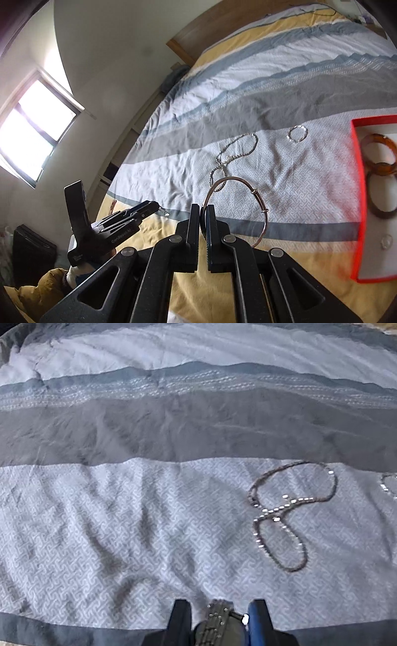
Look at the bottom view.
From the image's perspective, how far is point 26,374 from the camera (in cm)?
54.9

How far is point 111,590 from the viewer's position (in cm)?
21.3

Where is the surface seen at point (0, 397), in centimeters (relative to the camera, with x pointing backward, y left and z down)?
(-48.0, 37.8, -17.9)

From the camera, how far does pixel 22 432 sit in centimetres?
38.2

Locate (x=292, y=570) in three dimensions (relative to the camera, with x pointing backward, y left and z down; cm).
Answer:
(-22.1, -7.3, 6.6)

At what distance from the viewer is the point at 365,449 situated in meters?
0.338

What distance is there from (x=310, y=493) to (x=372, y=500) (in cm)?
7.1

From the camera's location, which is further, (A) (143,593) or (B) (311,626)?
(A) (143,593)

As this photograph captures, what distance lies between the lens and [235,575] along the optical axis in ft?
0.725

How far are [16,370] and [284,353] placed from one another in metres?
0.590

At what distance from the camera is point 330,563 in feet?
0.737

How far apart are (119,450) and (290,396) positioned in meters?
0.252

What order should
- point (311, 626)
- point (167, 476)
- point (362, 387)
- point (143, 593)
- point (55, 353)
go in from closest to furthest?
point (311, 626) → point (143, 593) → point (167, 476) → point (362, 387) → point (55, 353)

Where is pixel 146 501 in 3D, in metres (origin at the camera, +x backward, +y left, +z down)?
(-0.275, 0.048, 0.015)

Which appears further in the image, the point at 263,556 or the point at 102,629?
the point at 263,556

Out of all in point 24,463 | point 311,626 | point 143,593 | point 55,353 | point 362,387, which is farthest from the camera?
point 55,353

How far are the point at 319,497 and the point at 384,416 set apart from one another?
24.5 cm

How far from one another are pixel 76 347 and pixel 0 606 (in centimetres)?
63.7

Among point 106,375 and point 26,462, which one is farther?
point 106,375

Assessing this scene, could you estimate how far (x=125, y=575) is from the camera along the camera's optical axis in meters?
0.223

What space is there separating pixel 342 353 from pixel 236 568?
24.66 inches

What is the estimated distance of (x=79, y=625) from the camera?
193 mm

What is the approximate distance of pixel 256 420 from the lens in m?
0.369
